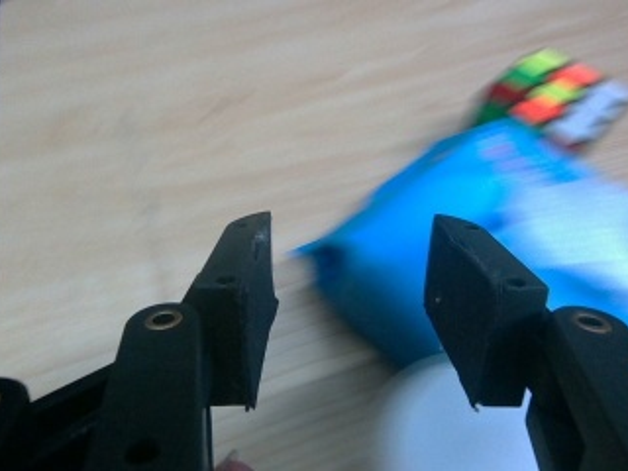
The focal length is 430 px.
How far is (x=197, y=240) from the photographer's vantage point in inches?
9.01

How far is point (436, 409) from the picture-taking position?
0.174m

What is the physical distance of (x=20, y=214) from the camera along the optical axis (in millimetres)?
236

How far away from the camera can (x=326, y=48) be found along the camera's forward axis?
1.084ft

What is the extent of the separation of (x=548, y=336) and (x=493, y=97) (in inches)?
7.34

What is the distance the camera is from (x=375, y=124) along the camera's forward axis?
0.927 ft

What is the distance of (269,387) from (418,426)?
6.5 cm

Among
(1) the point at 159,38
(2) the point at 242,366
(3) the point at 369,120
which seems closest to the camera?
(2) the point at 242,366

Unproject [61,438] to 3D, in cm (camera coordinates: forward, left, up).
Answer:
(6.0, 3.6, -2.9)

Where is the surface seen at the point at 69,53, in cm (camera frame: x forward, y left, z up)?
(32.0, 18.6, 13.8)

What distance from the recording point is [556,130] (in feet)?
0.675

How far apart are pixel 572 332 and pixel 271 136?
23.3 centimetres

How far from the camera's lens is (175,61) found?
317 millimetres

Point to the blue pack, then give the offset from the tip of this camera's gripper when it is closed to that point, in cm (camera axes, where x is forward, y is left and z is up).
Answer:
(397, 248), offset (5.5, -2.4, 0.3)

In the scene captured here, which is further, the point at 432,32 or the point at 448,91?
the point at 432,32

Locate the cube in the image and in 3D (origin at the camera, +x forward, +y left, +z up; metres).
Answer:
[552,91], at (0.217, -0.122, 0.074)

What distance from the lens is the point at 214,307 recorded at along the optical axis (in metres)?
0.074

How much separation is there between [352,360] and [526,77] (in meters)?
0.170

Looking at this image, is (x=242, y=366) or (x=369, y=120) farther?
(x=369, y=120)
